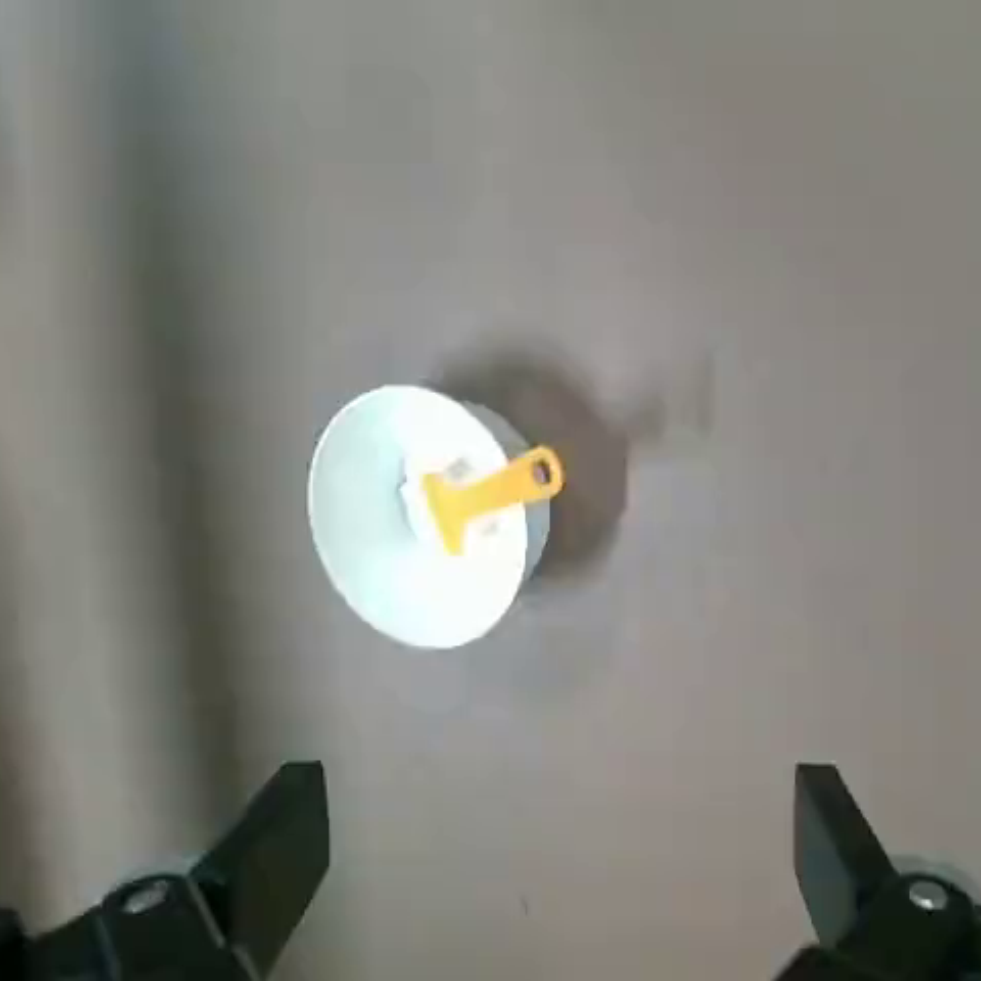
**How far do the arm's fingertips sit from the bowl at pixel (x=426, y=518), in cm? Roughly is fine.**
25 centimetres

